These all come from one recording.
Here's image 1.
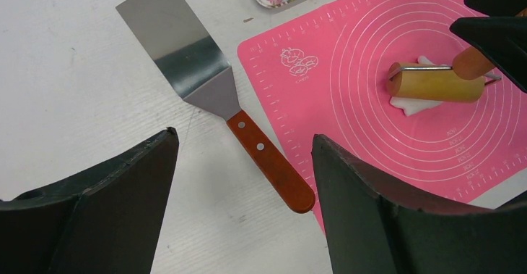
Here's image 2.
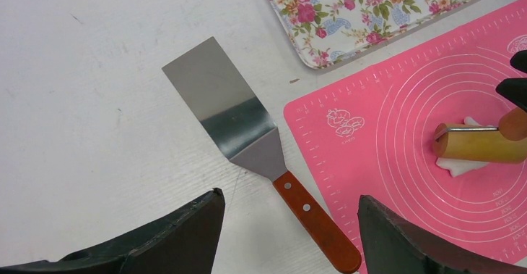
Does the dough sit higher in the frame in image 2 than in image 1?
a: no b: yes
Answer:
a
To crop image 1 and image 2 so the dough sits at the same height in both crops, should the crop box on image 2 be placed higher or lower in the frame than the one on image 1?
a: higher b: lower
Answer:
b
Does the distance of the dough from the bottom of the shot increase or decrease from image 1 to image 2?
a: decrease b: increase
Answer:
a
